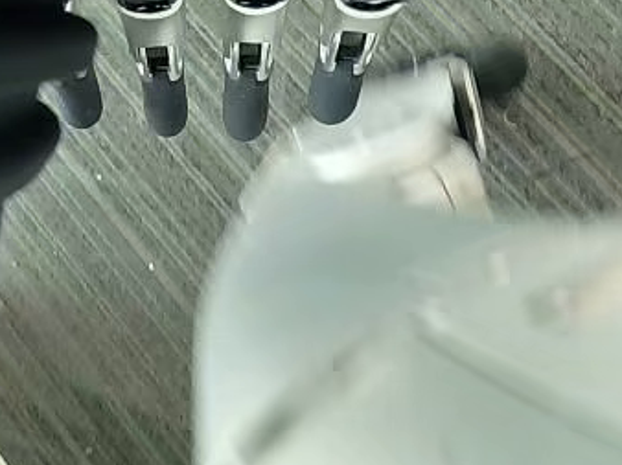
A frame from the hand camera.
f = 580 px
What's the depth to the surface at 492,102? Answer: roughly 62.8 cm
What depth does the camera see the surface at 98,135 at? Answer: roughly 65.2 cm
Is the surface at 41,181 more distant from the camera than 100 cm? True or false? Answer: false
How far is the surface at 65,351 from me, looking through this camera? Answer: roughly 69.1 cm
